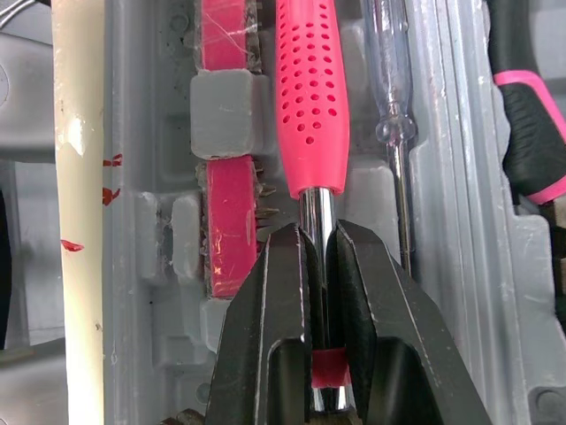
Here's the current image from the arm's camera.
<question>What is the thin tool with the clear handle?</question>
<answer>It looks like a small screwdriver with a metal shaft.</answer>
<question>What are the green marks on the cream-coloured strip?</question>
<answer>The marks on the cream-coloured strip are red, not green.</answer>
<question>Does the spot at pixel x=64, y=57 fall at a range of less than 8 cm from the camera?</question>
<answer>No</answer>
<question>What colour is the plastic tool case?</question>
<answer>The tool case is grey.</answer>
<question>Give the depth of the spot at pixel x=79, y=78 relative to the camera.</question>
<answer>14.3 cm</answer>
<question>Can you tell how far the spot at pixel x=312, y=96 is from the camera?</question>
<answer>9.8 cm</answer>
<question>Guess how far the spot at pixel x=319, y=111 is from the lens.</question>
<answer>9.7 cm</answer>
